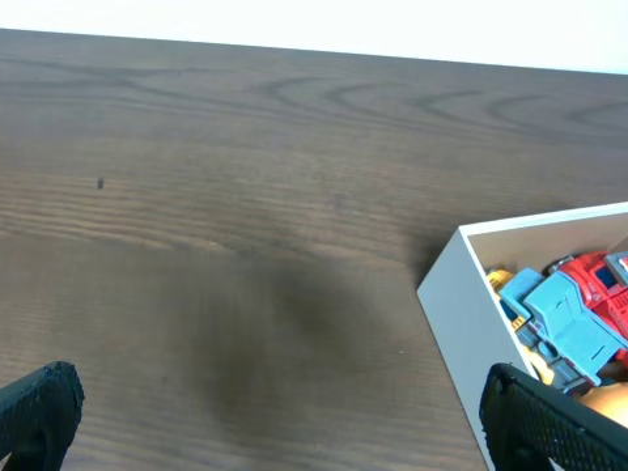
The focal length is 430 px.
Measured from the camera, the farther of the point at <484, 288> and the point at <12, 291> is the point at <12, 291>.
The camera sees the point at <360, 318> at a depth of 372 mm.
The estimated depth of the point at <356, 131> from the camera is 509 mm.
